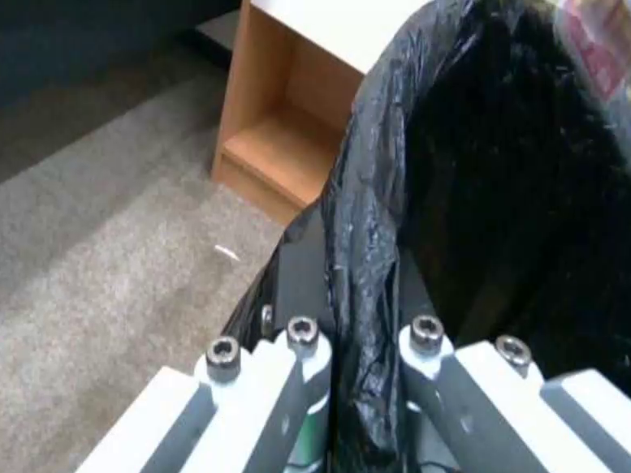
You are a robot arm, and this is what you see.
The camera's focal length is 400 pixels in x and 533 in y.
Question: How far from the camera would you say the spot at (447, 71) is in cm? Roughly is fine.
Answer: 14

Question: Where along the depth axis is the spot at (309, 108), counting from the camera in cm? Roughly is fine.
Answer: 99

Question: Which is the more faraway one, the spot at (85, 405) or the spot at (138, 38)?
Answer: spot at (138, 38)

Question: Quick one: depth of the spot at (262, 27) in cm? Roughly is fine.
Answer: 71

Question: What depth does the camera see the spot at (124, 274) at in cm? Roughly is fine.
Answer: 58

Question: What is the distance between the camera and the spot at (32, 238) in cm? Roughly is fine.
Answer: 56

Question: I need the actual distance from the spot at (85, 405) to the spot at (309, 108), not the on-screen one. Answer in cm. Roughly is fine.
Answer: 71

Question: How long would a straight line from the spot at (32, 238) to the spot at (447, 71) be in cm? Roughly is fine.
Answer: 62

